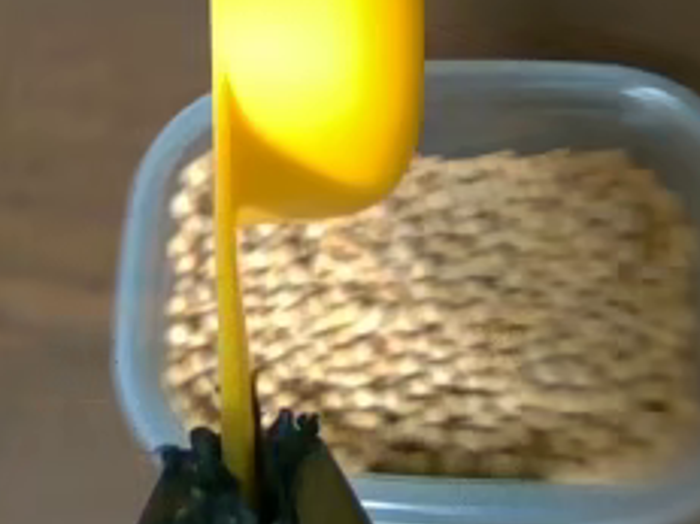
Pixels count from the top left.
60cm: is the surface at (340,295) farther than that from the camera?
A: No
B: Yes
A
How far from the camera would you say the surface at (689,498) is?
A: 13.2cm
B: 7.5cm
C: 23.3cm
C
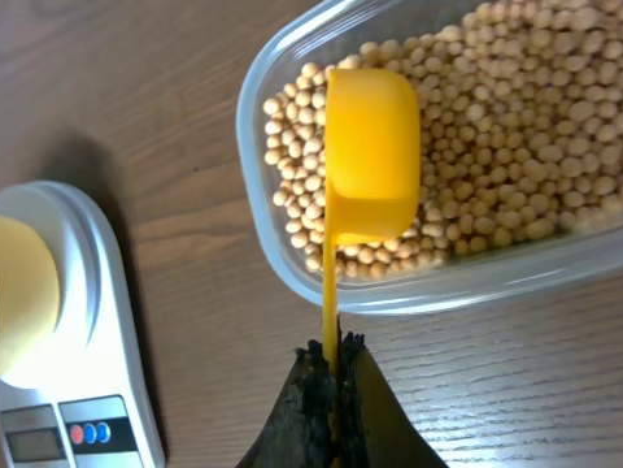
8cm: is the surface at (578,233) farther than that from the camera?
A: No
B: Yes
B
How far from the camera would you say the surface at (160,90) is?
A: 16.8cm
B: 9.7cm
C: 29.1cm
C
